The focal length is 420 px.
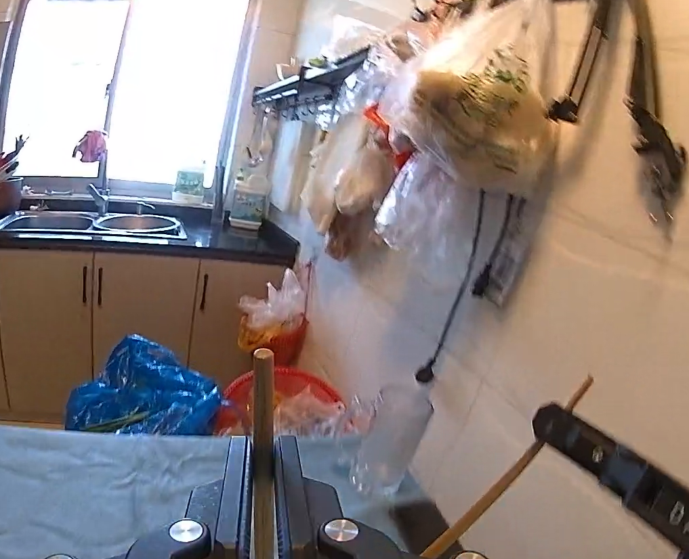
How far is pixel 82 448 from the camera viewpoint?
17.75 inches

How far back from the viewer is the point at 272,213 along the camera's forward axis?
178.8 cm

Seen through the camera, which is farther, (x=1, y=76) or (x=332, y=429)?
(x=1, y=76)

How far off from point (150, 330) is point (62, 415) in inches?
20.75

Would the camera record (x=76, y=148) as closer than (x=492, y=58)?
No

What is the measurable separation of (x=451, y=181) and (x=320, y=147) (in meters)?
0.630

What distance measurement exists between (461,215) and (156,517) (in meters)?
0.674

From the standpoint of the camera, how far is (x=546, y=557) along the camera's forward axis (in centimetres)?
47.7

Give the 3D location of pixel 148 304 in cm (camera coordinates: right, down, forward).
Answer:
(-67.5, 7.7, 132.9)

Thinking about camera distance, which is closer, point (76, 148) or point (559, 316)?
point (559, 316)

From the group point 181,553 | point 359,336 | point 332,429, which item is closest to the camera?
point 181,553

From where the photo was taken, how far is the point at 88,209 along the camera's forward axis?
5.074 ft

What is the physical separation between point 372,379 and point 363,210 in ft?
1.353

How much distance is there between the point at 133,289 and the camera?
4.232ft

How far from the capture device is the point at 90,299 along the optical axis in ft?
4.024

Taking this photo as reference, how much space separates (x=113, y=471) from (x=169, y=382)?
1.236 ft

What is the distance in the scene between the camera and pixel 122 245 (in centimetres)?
123.6

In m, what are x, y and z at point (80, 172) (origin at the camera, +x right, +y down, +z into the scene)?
(-1.184, -0.545, 1.613)

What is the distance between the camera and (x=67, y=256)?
115.3cm

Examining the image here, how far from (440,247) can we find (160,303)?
40.04 inches

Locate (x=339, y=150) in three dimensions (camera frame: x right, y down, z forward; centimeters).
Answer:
(-0.3, -35.3, 110.6)

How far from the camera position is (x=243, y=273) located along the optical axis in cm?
145.0

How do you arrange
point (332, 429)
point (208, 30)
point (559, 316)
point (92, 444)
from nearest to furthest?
point (92, 444) < point (559, 316) < point (332, 429) < point (208, 30)
